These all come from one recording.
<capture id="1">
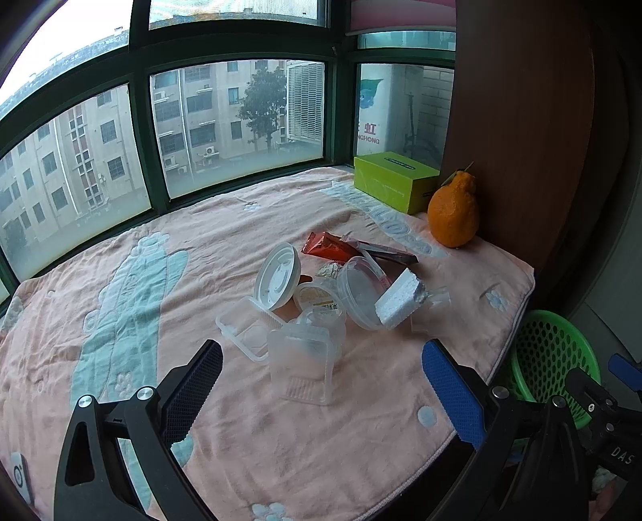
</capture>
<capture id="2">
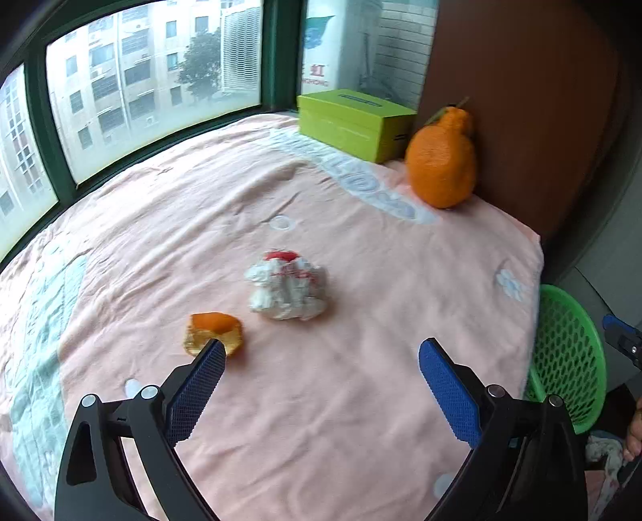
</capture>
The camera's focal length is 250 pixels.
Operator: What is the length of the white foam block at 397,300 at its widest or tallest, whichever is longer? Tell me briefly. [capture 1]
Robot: I'd say 6 centimetres.
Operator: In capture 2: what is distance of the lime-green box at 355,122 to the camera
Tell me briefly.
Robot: 35 centimetres from the camera.
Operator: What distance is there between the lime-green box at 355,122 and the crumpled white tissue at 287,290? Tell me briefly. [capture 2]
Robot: I'd say 33 centimetres.
